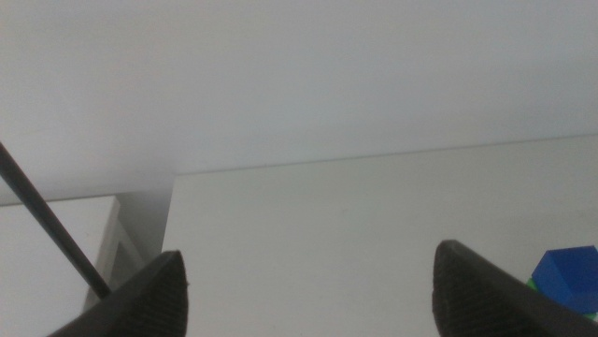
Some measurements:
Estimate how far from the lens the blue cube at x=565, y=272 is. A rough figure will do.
around 0.43 metres
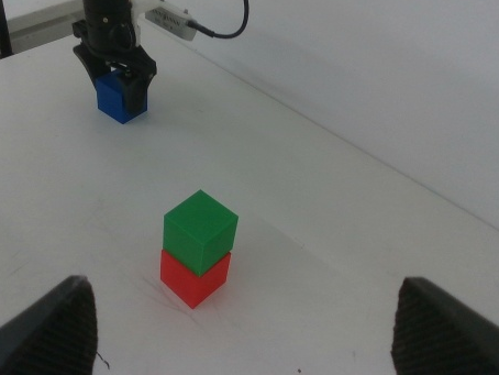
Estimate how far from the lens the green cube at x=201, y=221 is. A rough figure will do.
around 0.46 metres
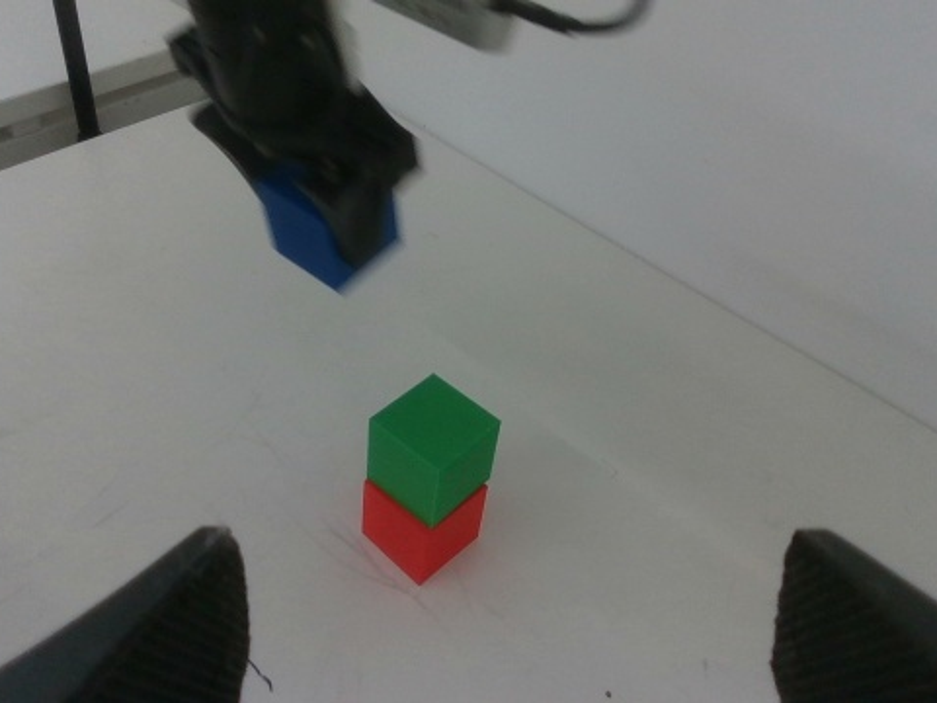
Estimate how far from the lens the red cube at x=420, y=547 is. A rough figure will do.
around 0.50 metres
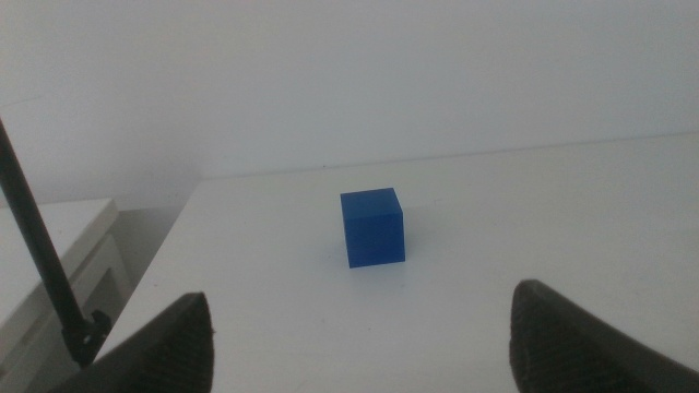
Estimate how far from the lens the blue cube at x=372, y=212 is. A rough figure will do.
around 0.42 metres
